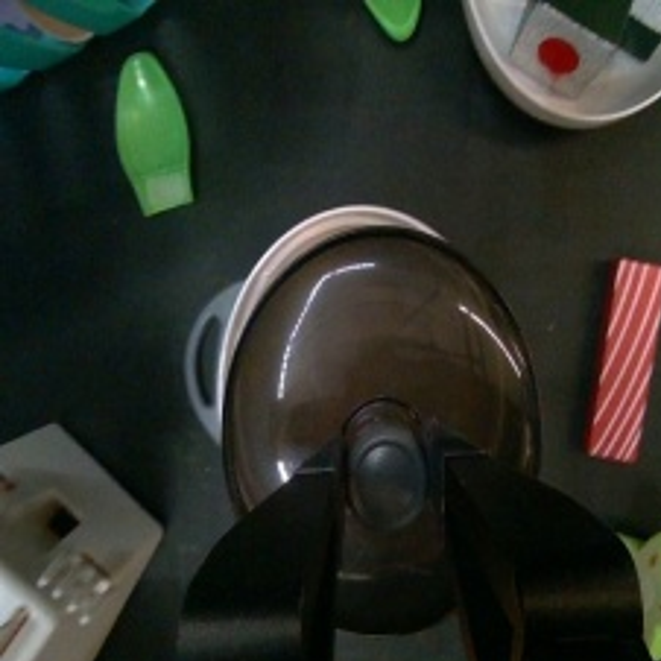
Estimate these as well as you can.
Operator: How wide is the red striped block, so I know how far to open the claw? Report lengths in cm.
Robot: Somewhere near 2.6 cm.
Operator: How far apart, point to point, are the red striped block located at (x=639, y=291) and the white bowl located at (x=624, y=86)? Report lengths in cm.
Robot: Just about 7.4 cm.
